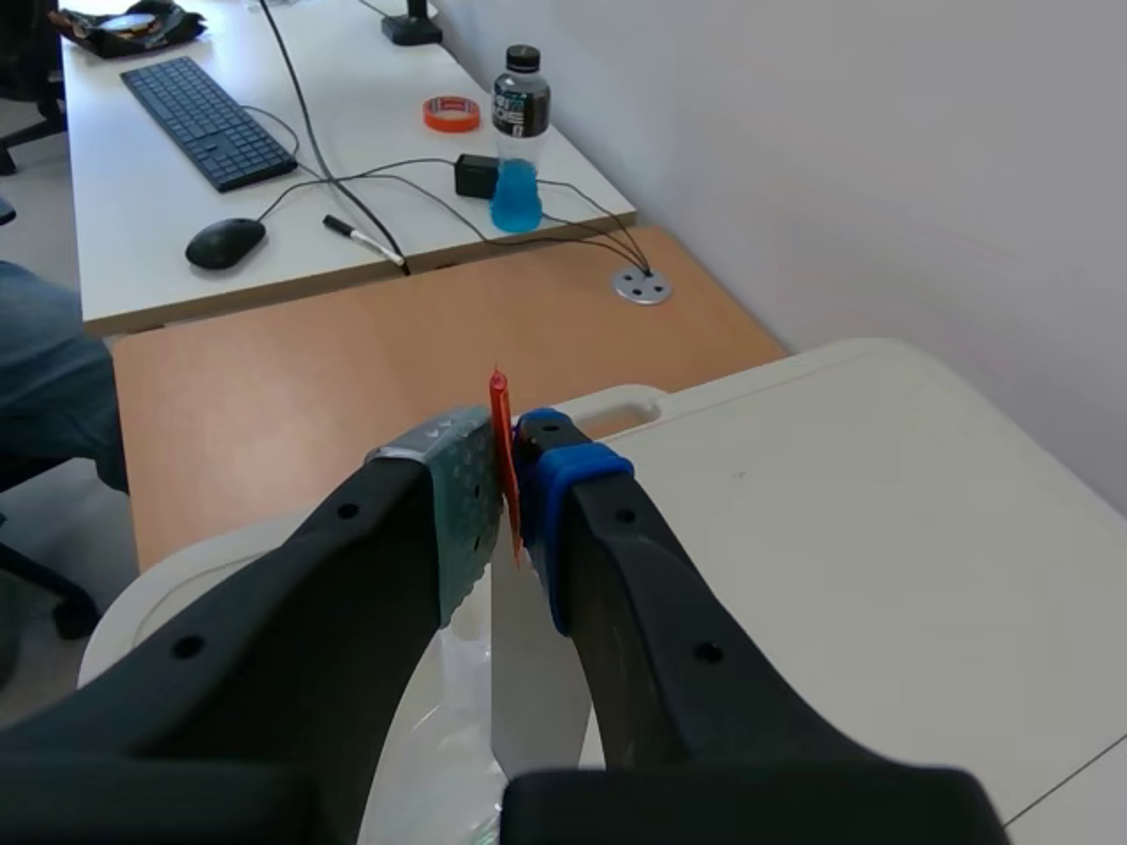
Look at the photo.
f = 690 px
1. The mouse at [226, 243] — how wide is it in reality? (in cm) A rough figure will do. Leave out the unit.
5
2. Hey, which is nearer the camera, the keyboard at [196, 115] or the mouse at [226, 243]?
mouse
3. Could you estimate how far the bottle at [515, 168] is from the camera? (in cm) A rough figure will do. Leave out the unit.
88
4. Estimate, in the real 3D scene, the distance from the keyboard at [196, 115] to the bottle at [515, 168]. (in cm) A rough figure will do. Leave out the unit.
53
